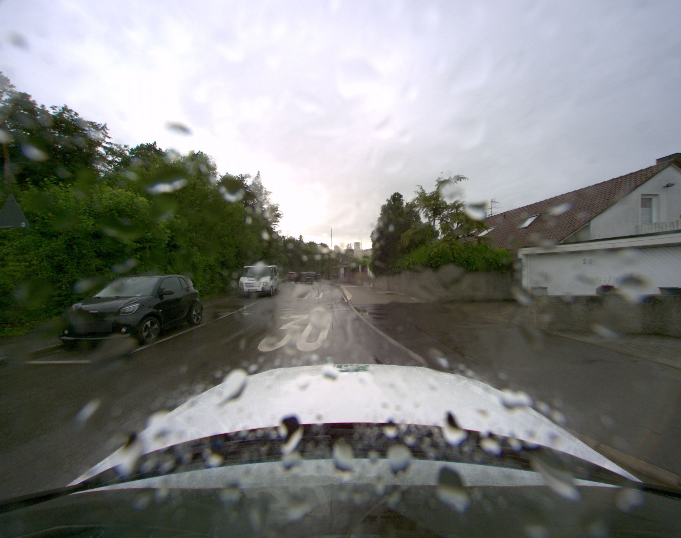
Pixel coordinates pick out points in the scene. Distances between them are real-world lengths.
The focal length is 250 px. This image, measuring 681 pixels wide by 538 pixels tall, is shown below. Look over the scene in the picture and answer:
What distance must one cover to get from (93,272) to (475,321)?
1149cm

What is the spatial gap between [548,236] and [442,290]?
6215 mm

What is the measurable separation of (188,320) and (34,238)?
5.46 metres

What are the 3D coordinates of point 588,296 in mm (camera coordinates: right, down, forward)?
(5883, 705, 6160)

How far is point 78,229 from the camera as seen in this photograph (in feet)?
25.6

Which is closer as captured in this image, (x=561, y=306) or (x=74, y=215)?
(x=561, y=306)

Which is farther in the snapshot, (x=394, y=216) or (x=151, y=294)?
(x=394, y=216)

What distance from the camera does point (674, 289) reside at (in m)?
6.12

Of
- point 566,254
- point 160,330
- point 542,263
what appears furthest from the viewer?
point 542,263

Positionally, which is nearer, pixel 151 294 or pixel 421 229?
pixel 151 294

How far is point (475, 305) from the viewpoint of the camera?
9766mm

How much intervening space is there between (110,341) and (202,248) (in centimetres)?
1244

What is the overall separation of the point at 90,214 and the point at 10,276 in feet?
9.38

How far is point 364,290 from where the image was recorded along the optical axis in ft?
51.7

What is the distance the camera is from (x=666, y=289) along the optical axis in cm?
615

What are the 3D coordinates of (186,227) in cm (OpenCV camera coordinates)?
(-773, -193, 1240)

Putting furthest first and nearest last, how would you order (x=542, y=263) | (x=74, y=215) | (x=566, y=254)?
(x=542, y=263) → (x=566, y=254) → (x=74, y=215)

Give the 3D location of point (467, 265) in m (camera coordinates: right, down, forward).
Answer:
(5.27, -0.09, 10.99)

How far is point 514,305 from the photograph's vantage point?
9.41m

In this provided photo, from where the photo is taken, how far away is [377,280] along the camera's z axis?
18043mm

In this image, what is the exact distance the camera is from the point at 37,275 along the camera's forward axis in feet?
25.3

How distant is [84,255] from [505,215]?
998 inches

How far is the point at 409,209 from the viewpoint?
12.7 m
